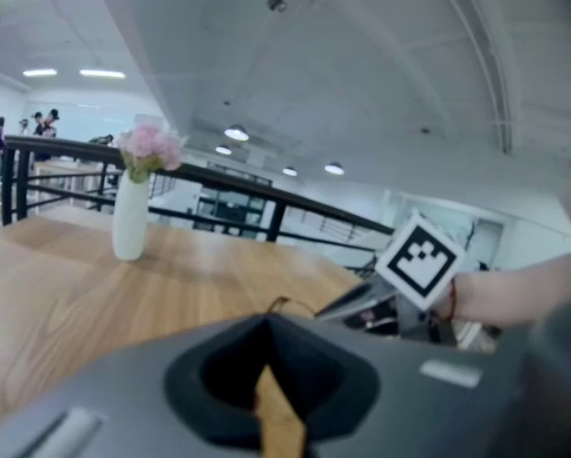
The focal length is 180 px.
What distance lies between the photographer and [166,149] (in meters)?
0.25

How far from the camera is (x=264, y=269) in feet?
1.68

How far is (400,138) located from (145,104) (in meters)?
6.29

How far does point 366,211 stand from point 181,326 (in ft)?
18.36

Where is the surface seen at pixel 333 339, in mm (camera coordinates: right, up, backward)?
(22, -48, -71)

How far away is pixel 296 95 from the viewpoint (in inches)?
125.43

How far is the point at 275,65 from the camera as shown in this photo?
2443 mm

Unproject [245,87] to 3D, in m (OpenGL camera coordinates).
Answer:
(-0.766, 2.992, -3.082)

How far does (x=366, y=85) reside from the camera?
8.309 feet

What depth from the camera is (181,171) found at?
2.104ft

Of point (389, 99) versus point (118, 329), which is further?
point (389, 99)

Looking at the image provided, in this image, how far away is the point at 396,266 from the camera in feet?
0.50

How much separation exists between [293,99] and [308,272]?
13.185 feet

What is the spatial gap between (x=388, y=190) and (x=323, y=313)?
5596mm

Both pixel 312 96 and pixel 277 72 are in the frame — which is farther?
pixel 312 96

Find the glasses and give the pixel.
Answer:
(283, 303)

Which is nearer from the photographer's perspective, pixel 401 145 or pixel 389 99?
pixel 389 99

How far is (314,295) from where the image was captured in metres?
0.45
